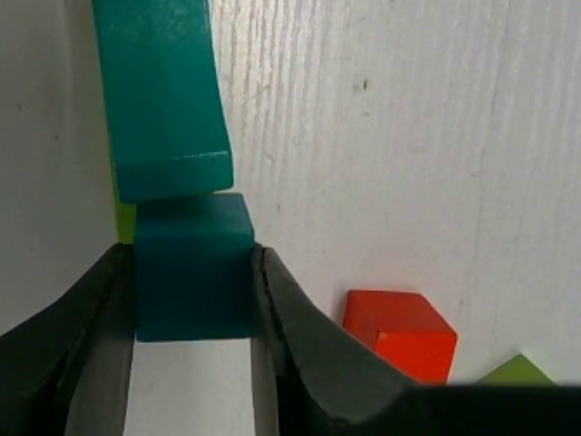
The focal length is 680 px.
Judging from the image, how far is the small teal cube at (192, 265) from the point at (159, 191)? ~1.7 cm
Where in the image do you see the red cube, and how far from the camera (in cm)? (402, 333), 19.6 cm
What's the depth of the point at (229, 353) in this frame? ~21.3 cm
